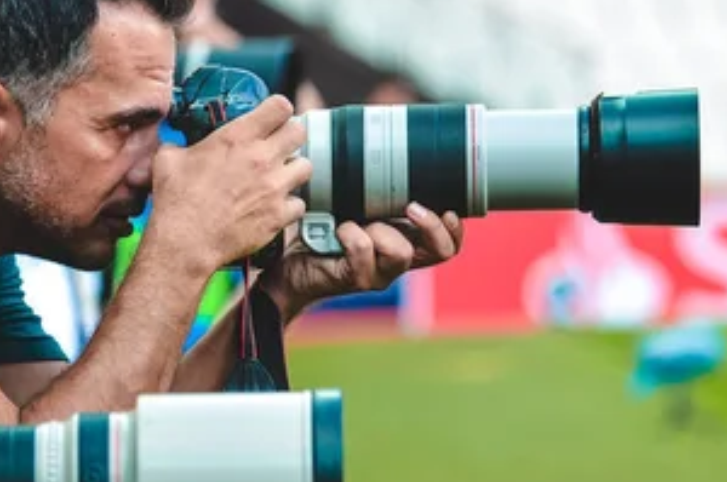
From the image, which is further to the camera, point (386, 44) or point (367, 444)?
point (386, 44)

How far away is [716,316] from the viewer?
31378mm

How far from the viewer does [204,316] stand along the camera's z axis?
9705 mm

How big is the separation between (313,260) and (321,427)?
1799 mm

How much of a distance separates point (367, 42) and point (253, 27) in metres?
1.72

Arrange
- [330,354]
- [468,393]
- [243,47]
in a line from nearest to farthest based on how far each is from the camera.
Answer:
[243,47] < [468,393] < [330,354]

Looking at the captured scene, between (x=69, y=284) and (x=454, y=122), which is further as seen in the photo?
(x=69, y=284)

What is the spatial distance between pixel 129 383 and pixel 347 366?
21108 millimetres

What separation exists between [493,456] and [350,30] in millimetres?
21499

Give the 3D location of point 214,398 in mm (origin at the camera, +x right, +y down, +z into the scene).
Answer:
(-107, 113, 2916)

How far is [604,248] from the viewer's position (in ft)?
102

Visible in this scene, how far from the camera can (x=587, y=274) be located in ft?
101

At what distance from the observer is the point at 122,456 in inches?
119

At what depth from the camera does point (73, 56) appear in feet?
14.4

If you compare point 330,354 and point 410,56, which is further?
point 410,56

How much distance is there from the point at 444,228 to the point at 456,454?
13050 mm

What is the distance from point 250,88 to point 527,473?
478 inches

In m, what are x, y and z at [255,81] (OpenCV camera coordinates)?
(-0.12, -0.18, 4.52)

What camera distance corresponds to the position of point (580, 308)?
30.7 meters

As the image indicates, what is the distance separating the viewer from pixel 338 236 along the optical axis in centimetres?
463

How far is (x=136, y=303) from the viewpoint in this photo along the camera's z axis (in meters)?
4.31

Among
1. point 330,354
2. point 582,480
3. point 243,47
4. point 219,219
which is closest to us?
point 219,219

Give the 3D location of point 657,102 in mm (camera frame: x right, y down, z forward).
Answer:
(325, -152, 4488)
